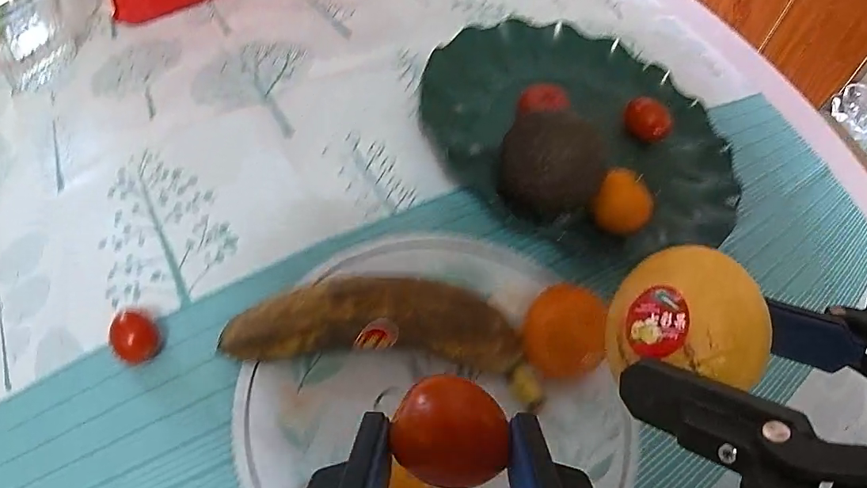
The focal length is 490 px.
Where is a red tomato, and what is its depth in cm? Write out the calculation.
Location: (449, 431)
Edges: (389, 431), (508, 431)
Size in pixels = 508 - 389 = 119 px
Physical size ≈ 2.9 cm
Depth = focal length · physical size / size in pixels = 490 · 2.9 / 119 = 11.9 cm
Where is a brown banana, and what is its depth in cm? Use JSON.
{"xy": [366, 318], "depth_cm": 21.4}
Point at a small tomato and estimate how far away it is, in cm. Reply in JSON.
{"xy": [134, 336], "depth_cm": 20.1}
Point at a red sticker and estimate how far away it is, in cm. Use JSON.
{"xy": [660, 322], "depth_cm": 12.4}
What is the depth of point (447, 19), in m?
0.383
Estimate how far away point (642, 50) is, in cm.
41.3
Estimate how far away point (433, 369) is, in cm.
24.0
